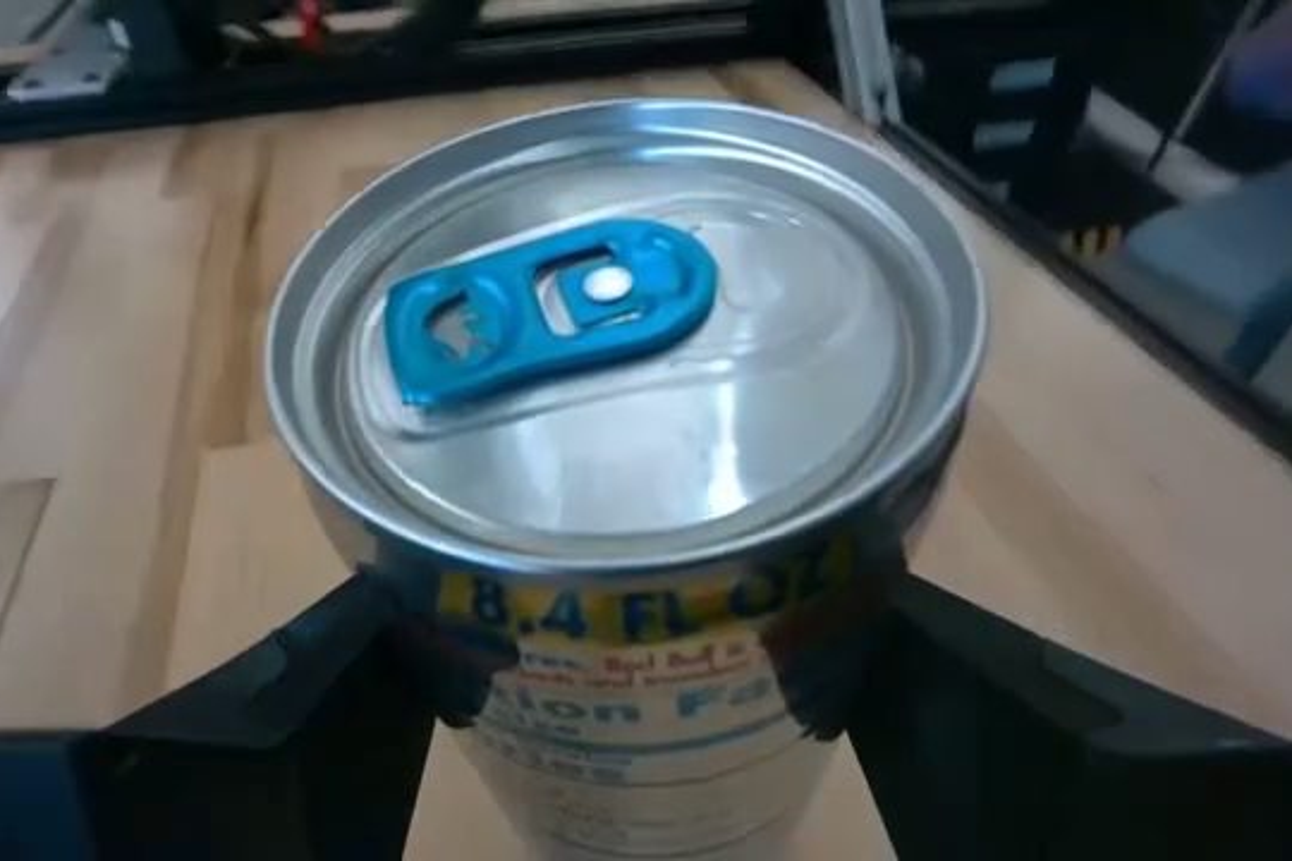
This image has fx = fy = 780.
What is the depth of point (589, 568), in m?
0.059
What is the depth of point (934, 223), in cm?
7.9
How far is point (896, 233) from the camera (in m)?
0.081
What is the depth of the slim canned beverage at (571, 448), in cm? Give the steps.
Actual size ≈ 6.4 cm
Endpoints: (272, 328), (881, 572)
Apparent size = √((881 − 272)² + (572 − 328)²) = 656 px
Distance = focal length × actual size / apparent size = 780 × 6.4 / 656 = 7.6 cm
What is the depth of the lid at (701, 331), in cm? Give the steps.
Actual size ≈ 6.9 cm
Endpoints: (272, 349), (982, 320)
Apparent size = √((982 − 272)² + (349 − 320)²) = 711 px
Distance = focal length × actual size / apparent size = 780 × 6.9 / 711 = 7.6 cm
